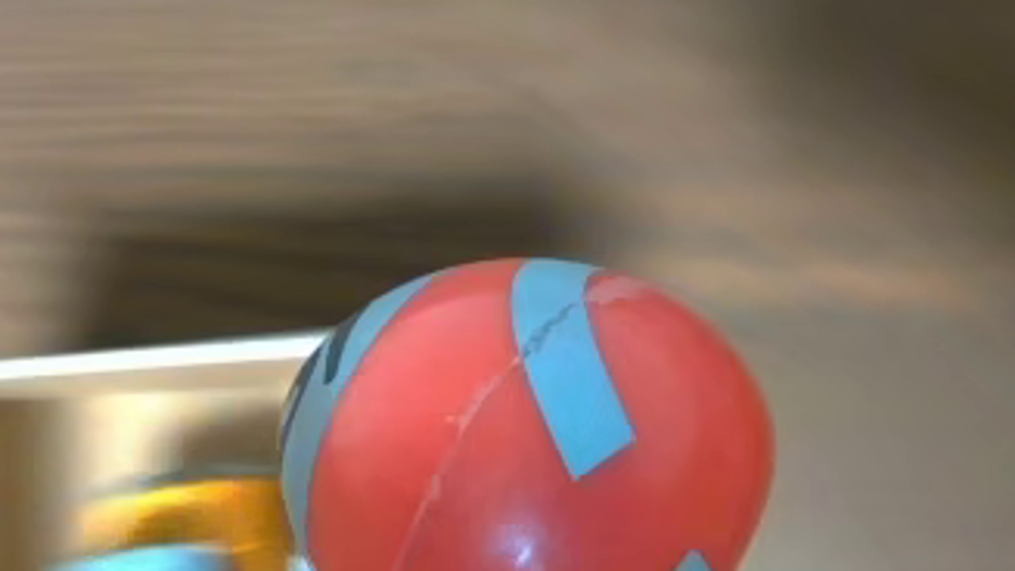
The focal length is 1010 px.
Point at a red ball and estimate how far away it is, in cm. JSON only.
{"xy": [526, 426], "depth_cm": 7.4}
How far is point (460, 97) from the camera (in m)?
0.35
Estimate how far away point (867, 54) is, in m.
0.33
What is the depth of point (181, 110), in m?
0.36
